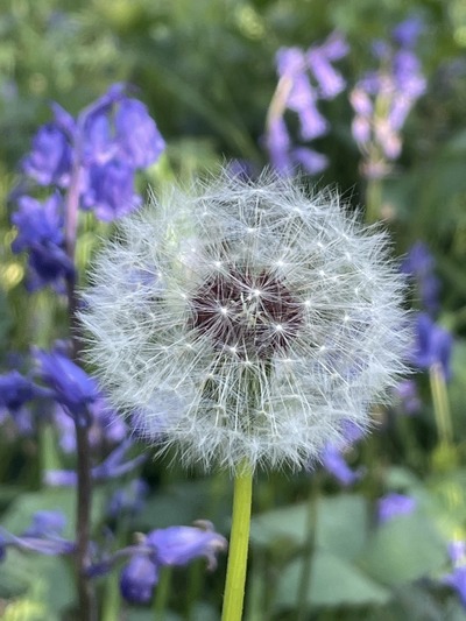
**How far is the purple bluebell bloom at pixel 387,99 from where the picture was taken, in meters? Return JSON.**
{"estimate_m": 0.478}

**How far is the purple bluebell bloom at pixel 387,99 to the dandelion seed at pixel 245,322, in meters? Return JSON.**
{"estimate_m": 0.279}

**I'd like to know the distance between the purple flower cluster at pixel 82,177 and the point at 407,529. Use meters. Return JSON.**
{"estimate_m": 0.116}

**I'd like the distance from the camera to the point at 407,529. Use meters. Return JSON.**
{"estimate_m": 0.330}

